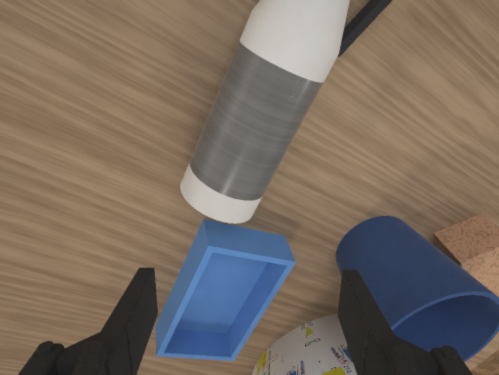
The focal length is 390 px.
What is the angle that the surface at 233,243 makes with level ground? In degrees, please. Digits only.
90

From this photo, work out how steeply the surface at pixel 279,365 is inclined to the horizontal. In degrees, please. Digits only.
73

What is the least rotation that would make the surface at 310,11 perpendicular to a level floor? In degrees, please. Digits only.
66

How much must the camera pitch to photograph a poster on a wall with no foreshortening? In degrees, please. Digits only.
54

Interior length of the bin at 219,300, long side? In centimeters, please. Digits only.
9.7

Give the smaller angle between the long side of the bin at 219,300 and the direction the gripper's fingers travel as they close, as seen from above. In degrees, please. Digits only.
67

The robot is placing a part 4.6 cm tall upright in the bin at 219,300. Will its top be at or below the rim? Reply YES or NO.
NO

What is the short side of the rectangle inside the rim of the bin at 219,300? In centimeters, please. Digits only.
5.2

